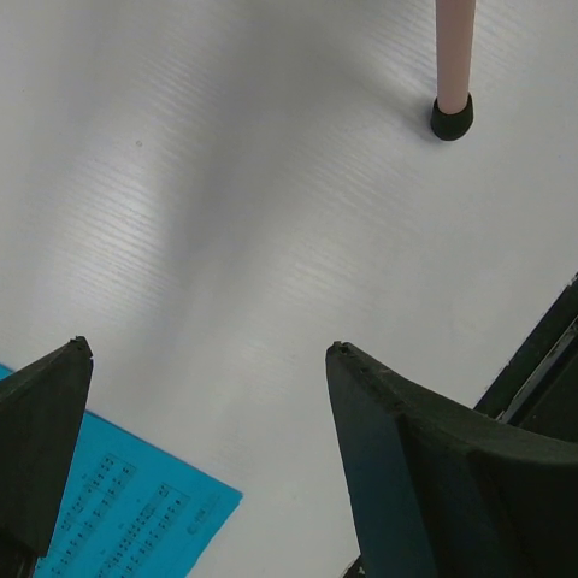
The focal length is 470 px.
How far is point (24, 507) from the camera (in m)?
0.10
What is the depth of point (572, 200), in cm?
26.7
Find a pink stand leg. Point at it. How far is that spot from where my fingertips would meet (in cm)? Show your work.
Where the fingertips would meet: at (210, 354), depth ≈ 14.9 cm
Pink stand leg: at (453, 107), depth ≈ 22.4 cm
Forward = object depth − fingertip depth = 22.4 − 14.9 = 7.5 cm
Right of the fingertips ≈ 11.3 cm
Down from the fingertips ≈ -10.9 cm
Total distance = √(forward² + right² + down²) = √(7.5² + 11.3² + (-10.9)²) = 17.4 cm
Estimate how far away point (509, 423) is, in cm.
31.2
